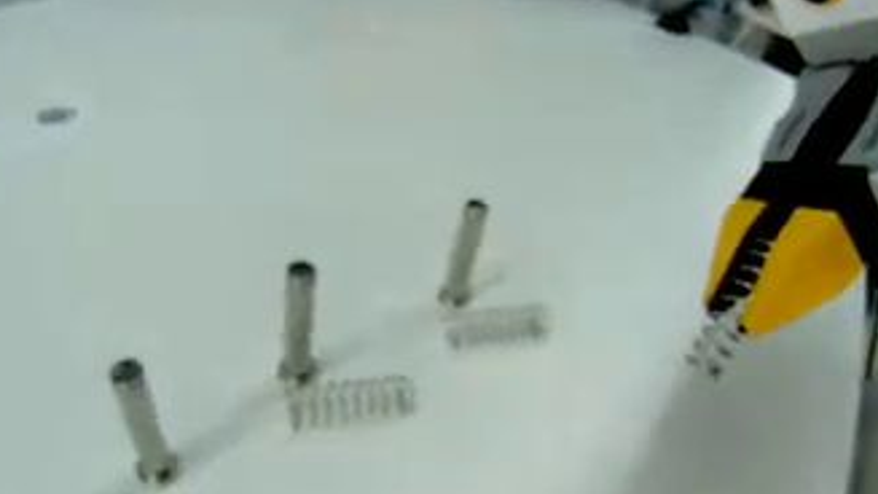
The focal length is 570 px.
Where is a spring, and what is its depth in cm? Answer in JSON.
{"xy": [358, 401], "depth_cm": 23.4}
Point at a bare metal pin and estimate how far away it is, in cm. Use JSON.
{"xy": [299, 366], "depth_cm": 23.4}
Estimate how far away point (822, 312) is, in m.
0.343
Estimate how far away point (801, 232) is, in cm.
15.2
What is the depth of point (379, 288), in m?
0.296
